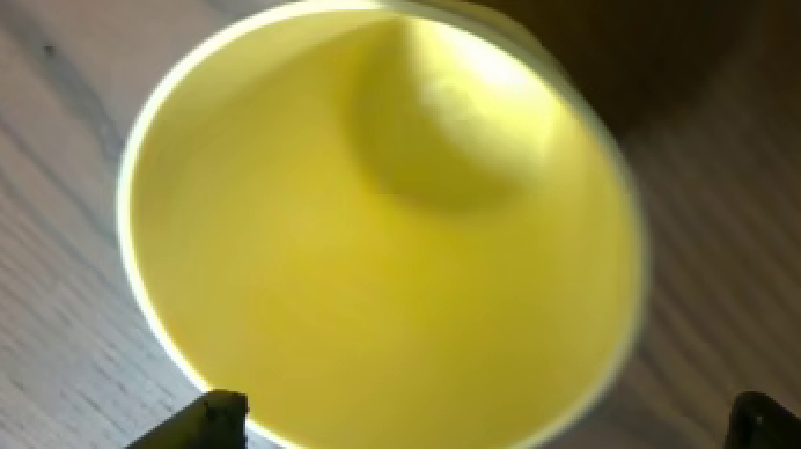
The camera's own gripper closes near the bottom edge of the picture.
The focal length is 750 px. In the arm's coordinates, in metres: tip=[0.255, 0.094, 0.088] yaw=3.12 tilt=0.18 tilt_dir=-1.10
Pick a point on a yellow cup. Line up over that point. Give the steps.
Yellow cup: pixel (383, 239)
Spot straight below the gripper: (501, 189)
Gap right in the picture ≈ -0.027 m
Gap up in the picture ≈ -0.008 m
Picture right, in the arm's axes = (cos(yaw), sin(yaw)) = (cos(3.12), sin(3.12)) = (-1.000, 0.022)
Picture up, in the arm's axes = (-sin(yaw), cos(yaw)) = (-0.022, -1.000)
Move = gap right × picture right + gap up × picture up = -0.027 × (-1.000, 0.022) + (-0.008) × (-0.022, -1.000) = (0.027, 0.007) m
New position = tip + move = (0.255, 0.094) + (0.027, 0.007) = (0.282, 0.101) m
Length of the move = √(0.027² + 0.007²) = 0.028 m
Already lined up (within 0.02 m)? 0.028 ≥ 0.02, so no
